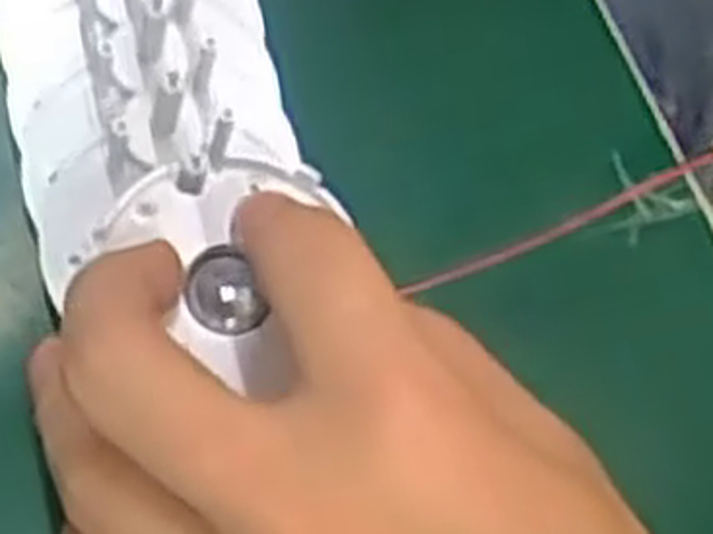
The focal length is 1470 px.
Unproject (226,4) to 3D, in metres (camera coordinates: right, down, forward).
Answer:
(-0.032, -0.063, 0.354)

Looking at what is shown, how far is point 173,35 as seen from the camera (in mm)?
341

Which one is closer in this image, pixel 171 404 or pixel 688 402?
pixel 171 404

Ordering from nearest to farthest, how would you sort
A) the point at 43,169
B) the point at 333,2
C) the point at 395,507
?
the point at 395,507
the point at 43,169
the point at 333,2

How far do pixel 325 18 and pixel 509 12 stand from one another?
0.175 feet

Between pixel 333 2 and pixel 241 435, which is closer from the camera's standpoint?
pixel 241 435

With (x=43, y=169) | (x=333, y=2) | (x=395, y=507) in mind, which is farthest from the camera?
(x=333, y=2)

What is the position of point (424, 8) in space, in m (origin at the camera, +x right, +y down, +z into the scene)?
(0.020, -0.075, 0.433)

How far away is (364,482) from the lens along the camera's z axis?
0.237 m

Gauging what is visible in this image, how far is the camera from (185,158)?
1.074 feet

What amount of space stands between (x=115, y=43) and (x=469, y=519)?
6.14 inches

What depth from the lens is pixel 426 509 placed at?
0.237m

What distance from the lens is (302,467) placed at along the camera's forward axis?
9.37 inches

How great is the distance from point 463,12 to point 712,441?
0.149 metres

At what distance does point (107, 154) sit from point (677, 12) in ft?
0.919

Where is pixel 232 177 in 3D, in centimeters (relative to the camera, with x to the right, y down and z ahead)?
(-2.6, -1.9, 30.3)

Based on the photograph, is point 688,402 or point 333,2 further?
point 333,2

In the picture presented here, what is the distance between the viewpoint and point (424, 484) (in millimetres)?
238

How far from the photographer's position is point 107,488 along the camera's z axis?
25.9cm

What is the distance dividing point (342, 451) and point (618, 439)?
0.453 ft

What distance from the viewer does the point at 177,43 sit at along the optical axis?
340 millimetres

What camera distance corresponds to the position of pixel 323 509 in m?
0.237

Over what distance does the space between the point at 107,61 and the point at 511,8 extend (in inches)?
5.61
